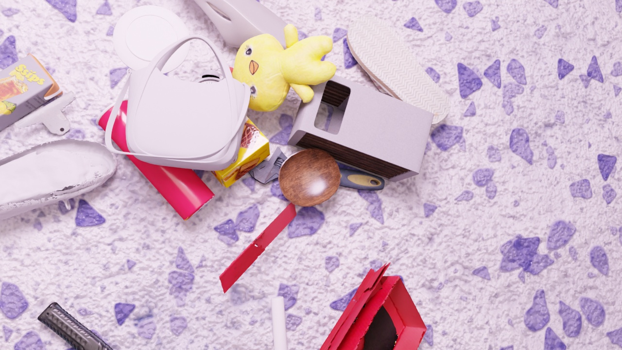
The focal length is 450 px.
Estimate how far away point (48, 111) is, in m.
0.729
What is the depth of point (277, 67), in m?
0.718
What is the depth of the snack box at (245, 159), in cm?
78.7
